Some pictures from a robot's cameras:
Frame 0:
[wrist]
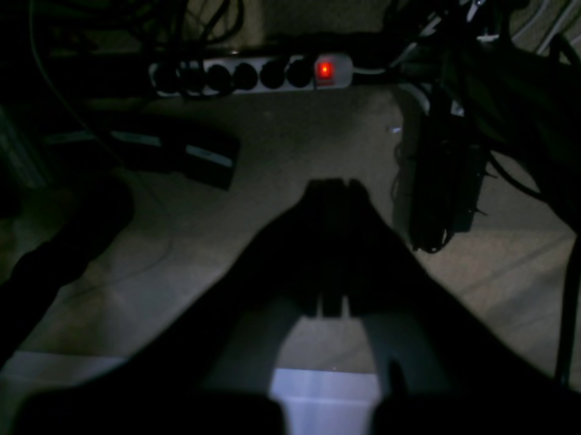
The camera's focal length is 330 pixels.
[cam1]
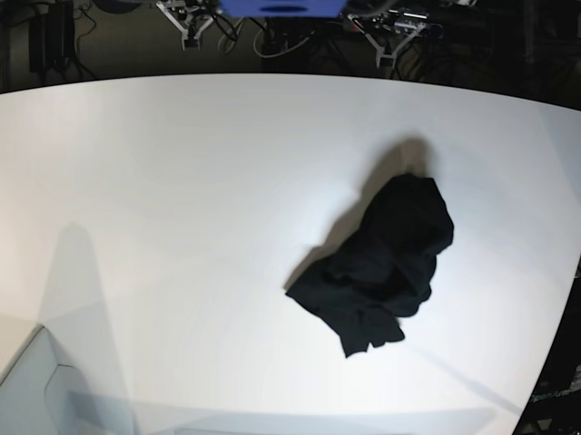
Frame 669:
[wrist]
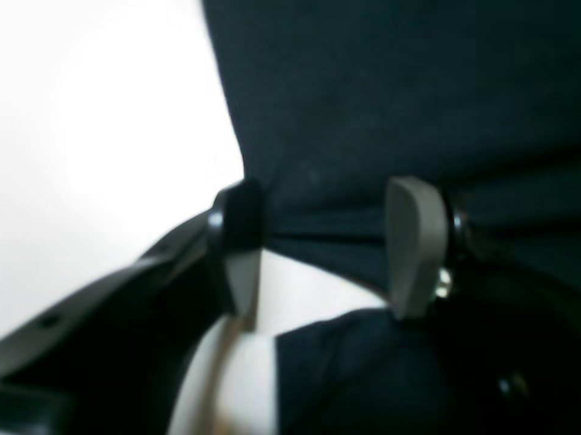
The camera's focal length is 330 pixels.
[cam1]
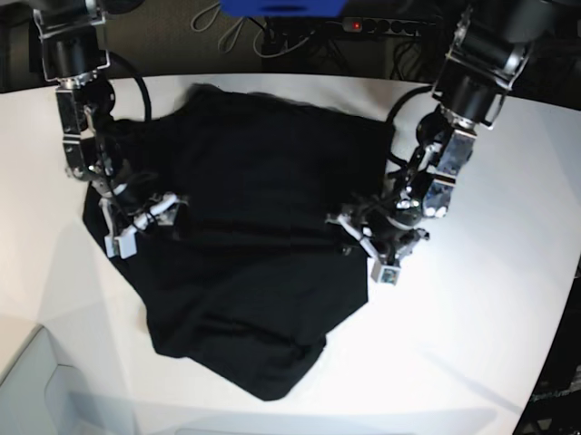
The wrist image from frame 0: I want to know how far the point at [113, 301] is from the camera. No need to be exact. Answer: 93cm
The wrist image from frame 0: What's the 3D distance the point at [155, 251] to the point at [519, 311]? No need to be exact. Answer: 88cm
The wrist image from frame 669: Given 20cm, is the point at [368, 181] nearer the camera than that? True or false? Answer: true
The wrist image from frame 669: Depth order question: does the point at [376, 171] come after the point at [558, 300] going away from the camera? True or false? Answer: true
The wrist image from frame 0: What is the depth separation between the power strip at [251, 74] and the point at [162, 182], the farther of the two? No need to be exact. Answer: 20cm
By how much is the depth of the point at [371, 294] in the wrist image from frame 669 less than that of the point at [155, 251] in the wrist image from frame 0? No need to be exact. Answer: 70cm
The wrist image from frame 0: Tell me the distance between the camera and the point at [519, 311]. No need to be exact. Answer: 74cm
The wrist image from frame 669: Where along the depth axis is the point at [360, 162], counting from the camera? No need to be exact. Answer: 11cm
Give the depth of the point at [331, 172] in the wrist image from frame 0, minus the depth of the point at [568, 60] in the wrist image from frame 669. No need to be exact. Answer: 49cm
